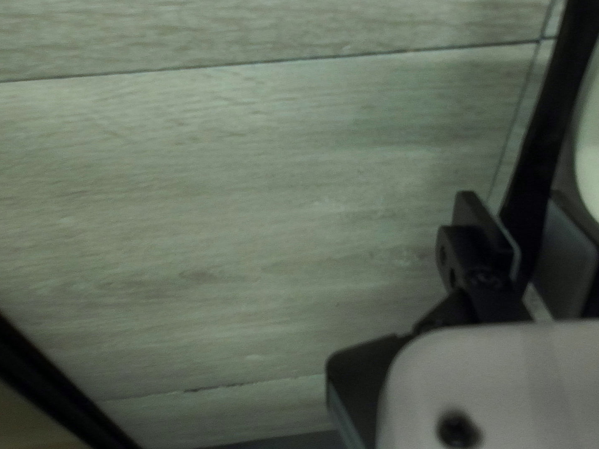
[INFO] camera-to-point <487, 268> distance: 11.9 centimetres
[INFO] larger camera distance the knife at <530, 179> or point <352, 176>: point <352, 176>
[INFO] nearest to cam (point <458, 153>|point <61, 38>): point <61, 38>
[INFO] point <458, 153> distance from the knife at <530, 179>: 9.6 centimetres
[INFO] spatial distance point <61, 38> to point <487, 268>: 17.3 centimetres
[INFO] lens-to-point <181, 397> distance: 41.7 centimetres
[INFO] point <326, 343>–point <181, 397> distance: 15.1 centimetres
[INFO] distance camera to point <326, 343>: 36.7 centimetres
